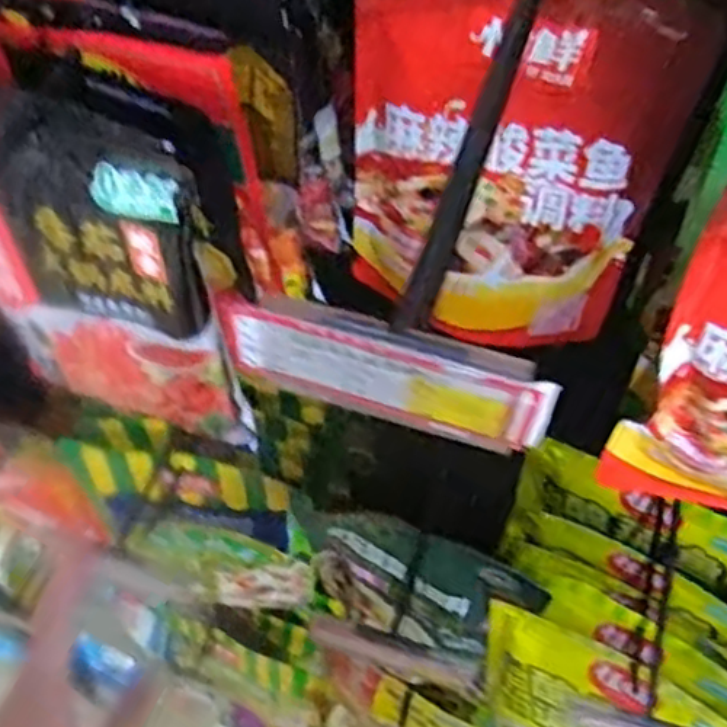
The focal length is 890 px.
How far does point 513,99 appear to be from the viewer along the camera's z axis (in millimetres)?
468

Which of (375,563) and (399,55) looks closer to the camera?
(399,55)

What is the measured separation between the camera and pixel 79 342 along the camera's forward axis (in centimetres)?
48.6

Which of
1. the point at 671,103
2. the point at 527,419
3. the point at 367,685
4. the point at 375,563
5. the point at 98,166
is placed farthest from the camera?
the point at 367,685

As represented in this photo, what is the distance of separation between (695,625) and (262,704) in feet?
1.806

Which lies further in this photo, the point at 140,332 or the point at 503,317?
the point at 503,317

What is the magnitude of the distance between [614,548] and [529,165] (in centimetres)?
30.3

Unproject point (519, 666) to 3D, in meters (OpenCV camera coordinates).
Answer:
(0.115, 0.222, 0.651)

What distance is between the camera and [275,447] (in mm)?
656

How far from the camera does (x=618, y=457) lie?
52.1 centimetres

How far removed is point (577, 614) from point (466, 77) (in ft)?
1.185

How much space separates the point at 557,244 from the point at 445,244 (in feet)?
0.226

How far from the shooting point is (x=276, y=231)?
1.650 feet

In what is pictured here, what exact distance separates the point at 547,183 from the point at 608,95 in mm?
61

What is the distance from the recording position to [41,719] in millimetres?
468

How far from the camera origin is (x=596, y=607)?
598 mm

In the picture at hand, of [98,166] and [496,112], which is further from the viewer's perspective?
[496,112]

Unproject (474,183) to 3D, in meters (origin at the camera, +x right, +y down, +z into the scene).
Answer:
(0.064, -0.104, 0.512)

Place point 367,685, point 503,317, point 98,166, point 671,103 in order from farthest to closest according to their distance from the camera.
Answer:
point 367,685, point 503,317, point 671,103, point 98,166

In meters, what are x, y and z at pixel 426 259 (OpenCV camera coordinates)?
(0.040, -0.066, 0.564)

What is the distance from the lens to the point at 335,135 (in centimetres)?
55.5

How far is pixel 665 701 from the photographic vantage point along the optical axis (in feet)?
1.905

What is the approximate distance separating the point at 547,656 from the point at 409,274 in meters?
0.284
